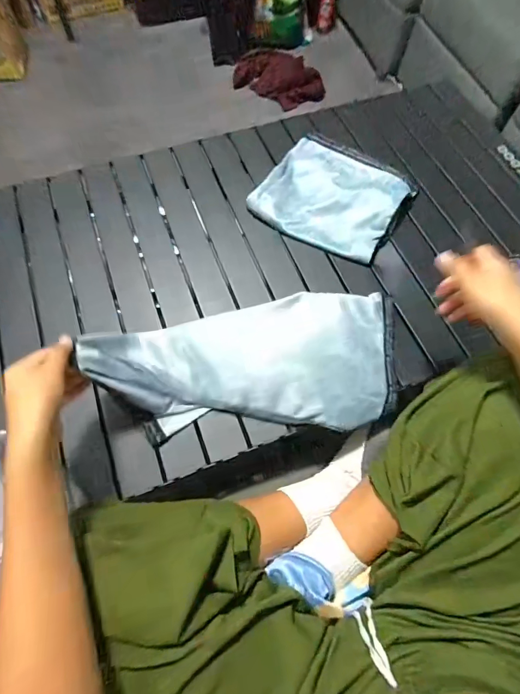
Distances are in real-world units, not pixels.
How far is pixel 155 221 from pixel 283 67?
3.864 ft

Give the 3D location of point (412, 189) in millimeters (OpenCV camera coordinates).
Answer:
(280, -288, 669)

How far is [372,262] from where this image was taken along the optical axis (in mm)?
615

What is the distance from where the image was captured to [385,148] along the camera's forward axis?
2.314ft

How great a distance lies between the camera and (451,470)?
0.396m

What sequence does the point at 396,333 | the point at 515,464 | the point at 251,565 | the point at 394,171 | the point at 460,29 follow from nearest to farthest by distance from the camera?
the point at 515,464 < the point at 251,565 < the point at 396,333 < the point at 394,171 < the point at 460,29

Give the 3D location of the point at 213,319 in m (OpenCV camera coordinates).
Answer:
(-0.070, -0.042, 0.556)

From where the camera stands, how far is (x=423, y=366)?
1.776ft

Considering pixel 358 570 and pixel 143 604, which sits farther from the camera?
pixel 358 570

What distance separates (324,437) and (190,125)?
1.822 meters

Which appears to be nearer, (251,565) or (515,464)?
(515,464)

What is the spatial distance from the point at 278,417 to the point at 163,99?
73.43 inches

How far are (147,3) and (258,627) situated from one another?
7.609 feet

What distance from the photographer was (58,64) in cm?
155.9

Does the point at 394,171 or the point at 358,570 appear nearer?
the point at 358,570

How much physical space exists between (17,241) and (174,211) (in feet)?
0.873

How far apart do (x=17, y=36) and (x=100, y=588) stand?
200.3 centimetres

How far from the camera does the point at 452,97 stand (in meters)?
0.768

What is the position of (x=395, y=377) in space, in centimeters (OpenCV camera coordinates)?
(19.5, 4.4, 52.7)

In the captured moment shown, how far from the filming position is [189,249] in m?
0.617

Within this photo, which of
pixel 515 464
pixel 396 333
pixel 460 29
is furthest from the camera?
pixel 460 29

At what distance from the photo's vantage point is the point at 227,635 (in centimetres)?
35.1

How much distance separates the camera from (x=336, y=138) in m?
0.712
